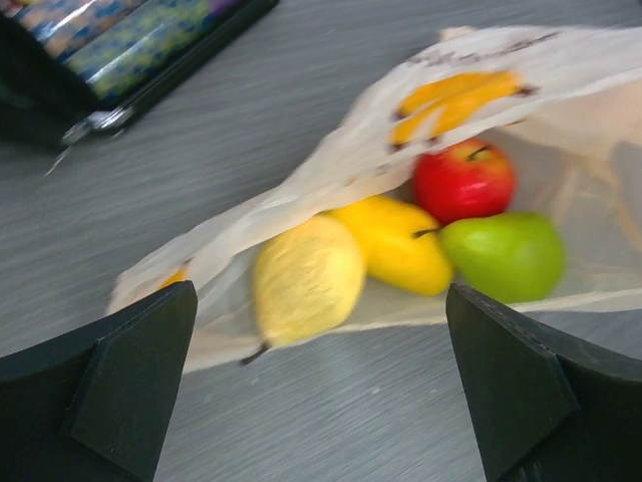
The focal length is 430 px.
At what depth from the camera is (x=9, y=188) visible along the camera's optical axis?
0.304 m

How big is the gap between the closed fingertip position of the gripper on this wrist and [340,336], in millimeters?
201

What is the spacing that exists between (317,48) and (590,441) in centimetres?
38.9

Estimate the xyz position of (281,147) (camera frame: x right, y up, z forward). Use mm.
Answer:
(-33, 78, 364)

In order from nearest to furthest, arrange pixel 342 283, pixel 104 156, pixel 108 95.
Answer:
pixel 342 283, pixel 108 95, pixel 104 156

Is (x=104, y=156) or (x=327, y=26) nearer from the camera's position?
(x=104, y=156)

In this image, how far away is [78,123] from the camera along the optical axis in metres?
0.283

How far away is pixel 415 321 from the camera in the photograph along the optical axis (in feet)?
1.106

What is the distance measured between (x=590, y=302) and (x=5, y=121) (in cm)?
32.7

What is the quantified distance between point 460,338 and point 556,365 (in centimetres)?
5.7

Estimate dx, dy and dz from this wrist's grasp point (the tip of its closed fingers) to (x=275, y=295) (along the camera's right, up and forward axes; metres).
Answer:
(-0.026, -0.014, 0.109)

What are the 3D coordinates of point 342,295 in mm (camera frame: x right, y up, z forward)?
(13, -33, 263)

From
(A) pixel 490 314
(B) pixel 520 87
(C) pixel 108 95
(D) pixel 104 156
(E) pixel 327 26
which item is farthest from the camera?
(E) pixel 327 26

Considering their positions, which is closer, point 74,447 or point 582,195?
point 74,447

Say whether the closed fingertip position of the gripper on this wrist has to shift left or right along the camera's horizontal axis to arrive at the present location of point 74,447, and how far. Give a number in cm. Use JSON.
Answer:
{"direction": "left", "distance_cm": 4.5}

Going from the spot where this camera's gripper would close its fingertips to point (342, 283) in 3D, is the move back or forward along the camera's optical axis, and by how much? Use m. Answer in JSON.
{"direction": "forward", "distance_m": 0.113}

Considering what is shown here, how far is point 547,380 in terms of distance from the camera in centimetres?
8.3

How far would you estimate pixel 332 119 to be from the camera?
0.383m

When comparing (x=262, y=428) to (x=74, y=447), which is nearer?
(x=74, y=447)

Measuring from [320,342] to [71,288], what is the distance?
18.1cm

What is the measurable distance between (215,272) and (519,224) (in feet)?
0.712

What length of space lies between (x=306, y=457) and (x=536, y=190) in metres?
0.264

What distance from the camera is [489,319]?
0.370 ft

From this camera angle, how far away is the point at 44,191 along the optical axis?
1.014ft

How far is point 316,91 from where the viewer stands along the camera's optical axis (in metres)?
0.384

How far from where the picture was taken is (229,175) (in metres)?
0.347

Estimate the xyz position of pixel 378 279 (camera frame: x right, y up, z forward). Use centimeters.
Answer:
(4.5, -3.0, 33.4)
